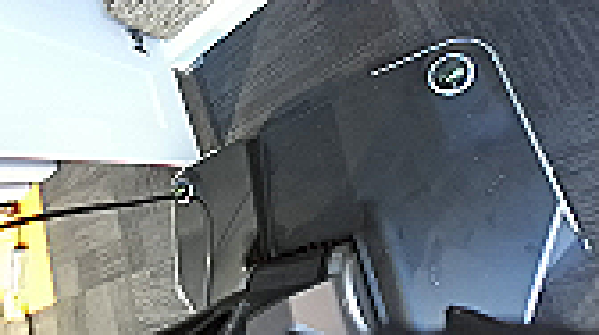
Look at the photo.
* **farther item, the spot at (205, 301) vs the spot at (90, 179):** The spot at (90, 179)
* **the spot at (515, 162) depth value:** 373 millimeters
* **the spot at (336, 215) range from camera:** 513 millimeters
